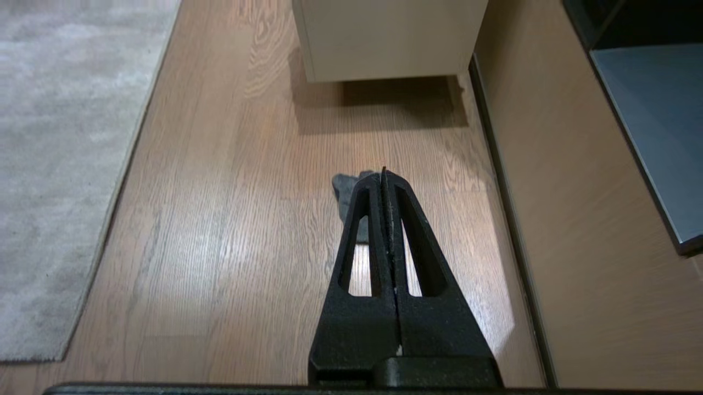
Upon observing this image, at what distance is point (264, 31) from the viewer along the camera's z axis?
1101 millimetres

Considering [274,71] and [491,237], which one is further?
[274,71]

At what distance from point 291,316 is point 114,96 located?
81.5cm

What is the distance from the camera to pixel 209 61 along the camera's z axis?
41.39 inches

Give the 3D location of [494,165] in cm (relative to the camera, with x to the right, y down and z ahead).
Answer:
(33.7, -7.5, 84.6)

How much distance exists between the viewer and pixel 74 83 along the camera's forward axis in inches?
40.39

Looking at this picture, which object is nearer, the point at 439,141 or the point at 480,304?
the point at 480,304

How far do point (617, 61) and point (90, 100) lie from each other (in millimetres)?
1214

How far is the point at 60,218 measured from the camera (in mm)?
821

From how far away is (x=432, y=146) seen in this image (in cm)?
88.1

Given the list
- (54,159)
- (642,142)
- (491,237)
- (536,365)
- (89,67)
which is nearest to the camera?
(642,142)

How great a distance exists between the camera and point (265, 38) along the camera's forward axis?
1.087 metres

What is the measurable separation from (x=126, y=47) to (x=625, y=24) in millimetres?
1252

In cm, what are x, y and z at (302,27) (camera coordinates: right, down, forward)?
(-10.1, -33.9, 70.6)

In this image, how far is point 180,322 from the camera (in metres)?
0.707

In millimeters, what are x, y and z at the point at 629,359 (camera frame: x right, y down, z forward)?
(331, 195, 418)

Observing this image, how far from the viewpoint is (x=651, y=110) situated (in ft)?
1.354

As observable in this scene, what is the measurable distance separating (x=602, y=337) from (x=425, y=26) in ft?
2.043

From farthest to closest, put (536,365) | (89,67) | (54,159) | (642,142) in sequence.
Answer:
(89,67) > (54,159) > (536,365) > (642,142)

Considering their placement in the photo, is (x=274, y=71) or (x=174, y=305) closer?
(x=174, y=305)

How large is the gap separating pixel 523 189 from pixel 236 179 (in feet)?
2.095

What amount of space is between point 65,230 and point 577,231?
1.031 metres

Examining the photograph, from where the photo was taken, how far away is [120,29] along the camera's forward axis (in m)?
1.126
